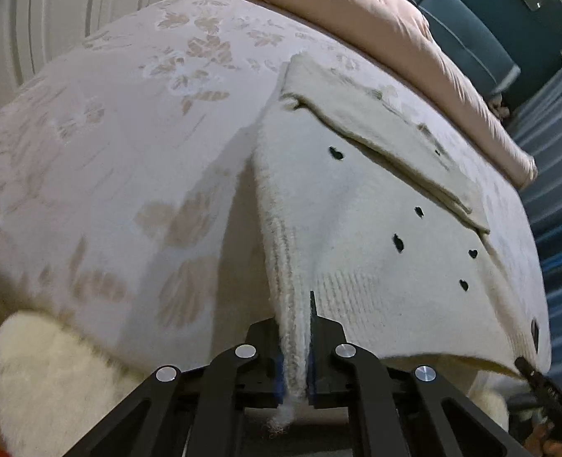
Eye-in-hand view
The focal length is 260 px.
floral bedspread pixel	[110, 146]
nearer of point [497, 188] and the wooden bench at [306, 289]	Wooden bench not visible.
